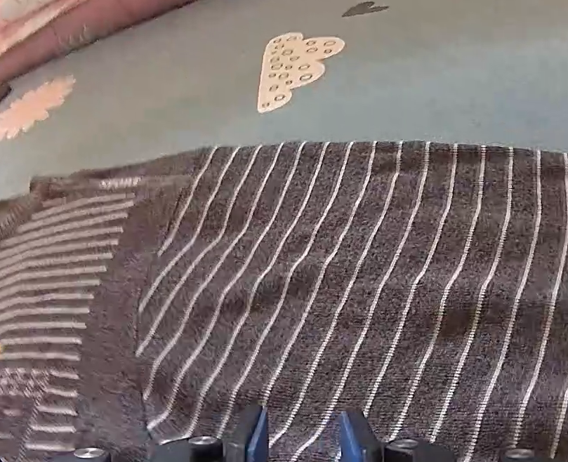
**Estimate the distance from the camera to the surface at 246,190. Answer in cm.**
Roughly 30.3 centimetres.

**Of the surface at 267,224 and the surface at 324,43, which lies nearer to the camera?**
The surface at 267,224, by the look of it.

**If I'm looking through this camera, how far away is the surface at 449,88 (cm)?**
32.0 centimetres.

